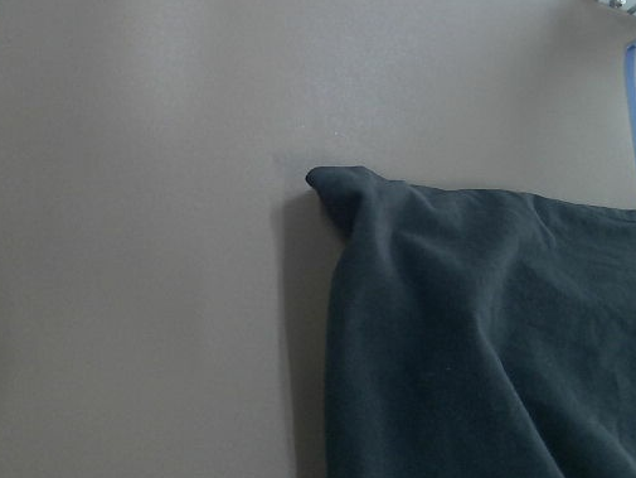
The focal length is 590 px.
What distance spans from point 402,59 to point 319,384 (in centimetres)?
19.1

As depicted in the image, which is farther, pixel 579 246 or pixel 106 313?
pixel 579 246

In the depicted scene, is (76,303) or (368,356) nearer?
(76,303)

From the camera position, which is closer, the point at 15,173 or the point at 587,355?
the point at 15,173

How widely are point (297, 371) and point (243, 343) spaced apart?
0.028 m

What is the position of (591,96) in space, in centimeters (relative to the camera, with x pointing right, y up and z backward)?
(18.5, 9.7, -39.8)

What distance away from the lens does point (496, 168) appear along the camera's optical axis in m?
0.346

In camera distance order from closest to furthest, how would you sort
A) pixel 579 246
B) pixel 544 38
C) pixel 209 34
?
pixel 209 34 < pixel 579 246 < pixel 544 38

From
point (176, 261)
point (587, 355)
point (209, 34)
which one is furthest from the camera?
point (587, 355)

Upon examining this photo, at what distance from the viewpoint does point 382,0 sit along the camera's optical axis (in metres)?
0.346

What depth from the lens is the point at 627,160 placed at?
0.395 m

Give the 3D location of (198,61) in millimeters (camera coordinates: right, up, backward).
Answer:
(-59, 87, -284)

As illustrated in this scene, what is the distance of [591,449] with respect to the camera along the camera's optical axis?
294 millimetres

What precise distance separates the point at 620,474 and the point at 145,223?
253 mm

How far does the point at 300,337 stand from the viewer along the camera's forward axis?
0.267 m

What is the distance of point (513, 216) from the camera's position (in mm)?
323

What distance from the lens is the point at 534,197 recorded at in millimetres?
347

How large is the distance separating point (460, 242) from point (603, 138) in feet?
0.546

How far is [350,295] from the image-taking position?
264 mm

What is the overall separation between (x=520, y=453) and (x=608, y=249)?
0.522 feet

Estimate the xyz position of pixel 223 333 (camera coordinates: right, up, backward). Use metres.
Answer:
(-0.041, -0.041, -0.252)

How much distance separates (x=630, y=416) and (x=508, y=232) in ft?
0.399

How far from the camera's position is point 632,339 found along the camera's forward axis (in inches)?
13.59
